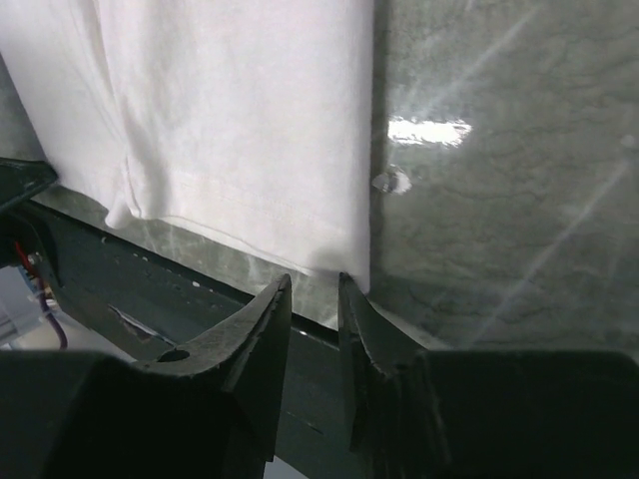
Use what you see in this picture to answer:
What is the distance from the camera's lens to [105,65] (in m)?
0.184

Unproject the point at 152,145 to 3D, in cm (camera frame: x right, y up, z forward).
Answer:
(-8.1, 4.3, 18.0)

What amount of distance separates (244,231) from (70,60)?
13.7 cm

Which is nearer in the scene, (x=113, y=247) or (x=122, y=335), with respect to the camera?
(x=113, y=247)

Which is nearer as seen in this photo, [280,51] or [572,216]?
[572,216]

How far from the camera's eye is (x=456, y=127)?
10.6cm

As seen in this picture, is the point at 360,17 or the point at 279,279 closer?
the point at 360,17

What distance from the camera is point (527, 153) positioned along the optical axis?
98mm

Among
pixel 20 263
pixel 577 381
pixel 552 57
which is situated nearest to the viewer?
pixel 577 381

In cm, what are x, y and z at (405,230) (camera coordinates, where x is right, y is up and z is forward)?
(2.6, 0.2, 12.9)

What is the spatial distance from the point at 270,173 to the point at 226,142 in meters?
0.024

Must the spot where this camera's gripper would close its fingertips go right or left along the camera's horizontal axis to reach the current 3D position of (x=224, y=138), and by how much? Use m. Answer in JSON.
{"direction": "left", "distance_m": 0.035}

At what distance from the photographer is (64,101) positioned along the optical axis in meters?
0.222

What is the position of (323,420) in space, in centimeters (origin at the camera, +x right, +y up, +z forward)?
(-0.2, -9.4, 20.1)

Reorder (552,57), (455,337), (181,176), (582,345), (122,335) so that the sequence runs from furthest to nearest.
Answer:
1. (122,335)
2. (181,176)
3. (455,337)
4. (582,345)
5. (552,57)

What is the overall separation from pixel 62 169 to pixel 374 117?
0.786ft

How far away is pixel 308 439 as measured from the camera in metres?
0.218

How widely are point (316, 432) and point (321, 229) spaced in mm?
127

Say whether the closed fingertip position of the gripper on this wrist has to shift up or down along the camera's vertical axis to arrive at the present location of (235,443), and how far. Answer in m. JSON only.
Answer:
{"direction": "down", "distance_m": 0.019}

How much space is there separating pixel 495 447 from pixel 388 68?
0.337 feet

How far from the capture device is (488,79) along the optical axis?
0.316 feet

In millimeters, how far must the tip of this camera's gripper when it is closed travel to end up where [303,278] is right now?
21

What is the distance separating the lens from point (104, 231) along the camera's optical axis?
283 mm

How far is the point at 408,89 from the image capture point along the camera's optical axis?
0.109 meters

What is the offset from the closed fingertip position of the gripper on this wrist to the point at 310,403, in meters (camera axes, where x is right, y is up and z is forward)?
(-0.004, -0.067, 0.053)

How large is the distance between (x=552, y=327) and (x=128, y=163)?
18.8 centimetres

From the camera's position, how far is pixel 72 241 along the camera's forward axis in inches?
12.54
